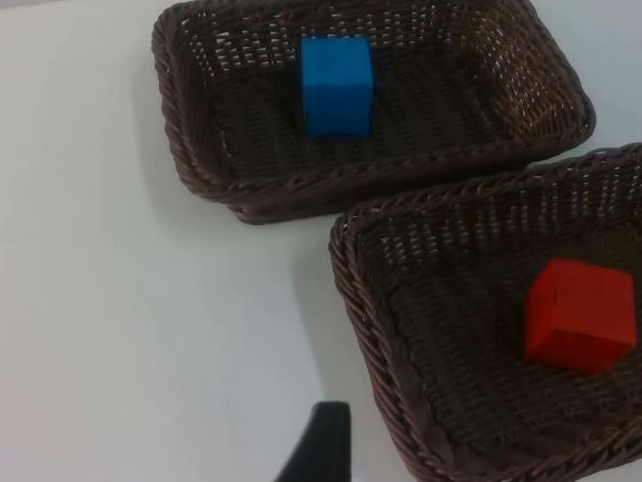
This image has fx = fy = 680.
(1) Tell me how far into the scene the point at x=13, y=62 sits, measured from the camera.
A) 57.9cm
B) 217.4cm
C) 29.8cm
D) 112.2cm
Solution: A
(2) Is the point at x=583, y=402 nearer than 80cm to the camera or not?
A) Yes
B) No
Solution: A
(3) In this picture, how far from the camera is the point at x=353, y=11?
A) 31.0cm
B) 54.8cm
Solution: B
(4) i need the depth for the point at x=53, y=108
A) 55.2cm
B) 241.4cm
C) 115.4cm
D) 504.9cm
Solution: A
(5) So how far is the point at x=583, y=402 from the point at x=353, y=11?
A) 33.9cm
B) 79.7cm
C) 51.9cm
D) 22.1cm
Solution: A
